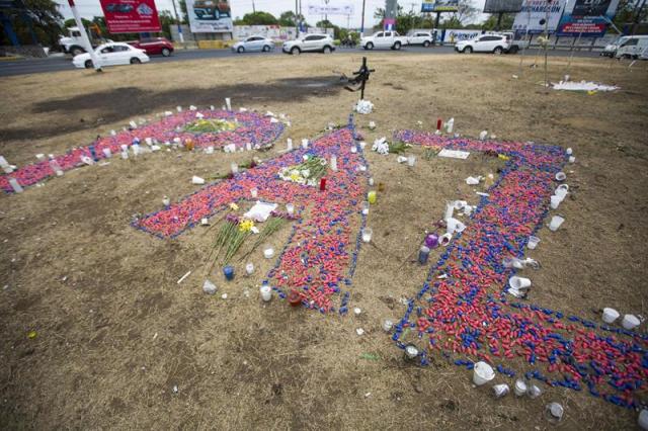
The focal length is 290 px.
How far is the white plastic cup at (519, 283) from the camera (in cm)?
303.7
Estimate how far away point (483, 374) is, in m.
2.263
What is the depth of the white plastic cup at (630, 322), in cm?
261.5
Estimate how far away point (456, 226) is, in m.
3.863
